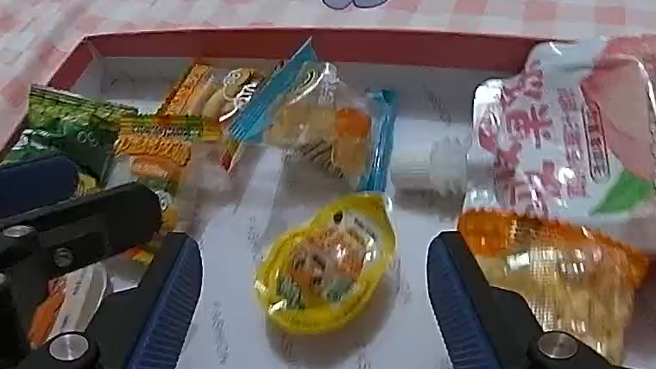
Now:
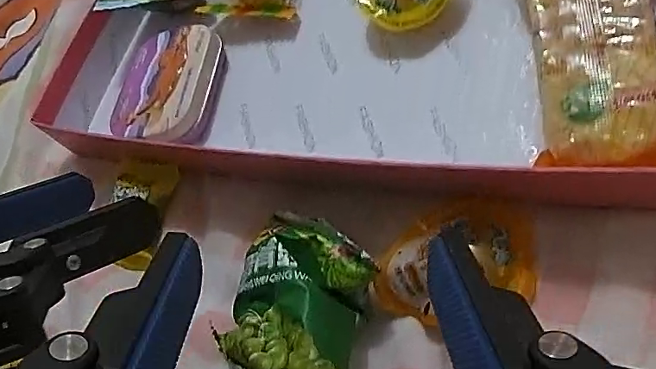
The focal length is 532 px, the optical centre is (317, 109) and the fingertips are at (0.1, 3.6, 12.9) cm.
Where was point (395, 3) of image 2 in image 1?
[299, 297]
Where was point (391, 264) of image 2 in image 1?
out of view
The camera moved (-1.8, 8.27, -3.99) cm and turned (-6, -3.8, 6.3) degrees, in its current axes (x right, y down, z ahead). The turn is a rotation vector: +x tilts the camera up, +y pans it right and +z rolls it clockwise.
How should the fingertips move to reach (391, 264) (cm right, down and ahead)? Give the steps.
In image 1: out of view, so can't triangulate
Depth ≈ 14.5 cm
Right of the camera ≈ 2.1 cm
Down from the camera ≈ 4.4 cm
Offset = (right, down, depth) - fingertips = (2.1, 4.4, 14.5) - (0.1, 3.6, 12.9) = (2.0, 0.8, 1.6) cm
Between the fingers? maybe
